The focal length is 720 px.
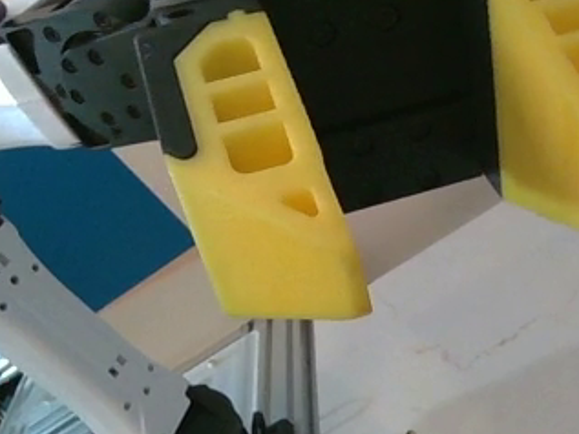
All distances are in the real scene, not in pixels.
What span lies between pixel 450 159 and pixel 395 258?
677 millimetres

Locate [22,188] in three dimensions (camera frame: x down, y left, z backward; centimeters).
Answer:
(-2.8, 28.1, -82.1)

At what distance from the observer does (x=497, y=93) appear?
0.515 feet

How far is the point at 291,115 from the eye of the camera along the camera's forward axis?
0.405 ft

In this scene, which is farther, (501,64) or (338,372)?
(338,372)

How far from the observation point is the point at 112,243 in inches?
33.51

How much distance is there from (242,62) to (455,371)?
1.676ft

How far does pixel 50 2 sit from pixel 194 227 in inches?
7.75

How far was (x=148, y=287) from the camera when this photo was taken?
87.9 cm

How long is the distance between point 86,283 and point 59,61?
63.4 centimetres

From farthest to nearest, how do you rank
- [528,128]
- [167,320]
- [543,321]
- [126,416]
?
[167,320], [543,321], [126,416], [528,128]

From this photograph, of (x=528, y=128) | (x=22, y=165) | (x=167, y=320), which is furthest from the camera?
(x=167, y=320)

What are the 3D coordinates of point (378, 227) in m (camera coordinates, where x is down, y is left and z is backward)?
(0.012, -0.106, -0.838)

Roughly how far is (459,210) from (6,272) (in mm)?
510

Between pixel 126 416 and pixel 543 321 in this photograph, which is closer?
pixel 126 416

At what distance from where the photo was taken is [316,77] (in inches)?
6.85

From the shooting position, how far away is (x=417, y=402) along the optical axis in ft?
1.99

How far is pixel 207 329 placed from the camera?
90.7 centimetres

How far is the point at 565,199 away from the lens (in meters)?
0.13

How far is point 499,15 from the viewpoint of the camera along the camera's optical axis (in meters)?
0.14

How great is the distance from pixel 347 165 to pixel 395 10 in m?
0.04

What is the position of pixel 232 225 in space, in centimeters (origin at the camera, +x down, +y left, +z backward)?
(0.1, 0.9, -11.7)

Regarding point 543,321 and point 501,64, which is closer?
point 501,64
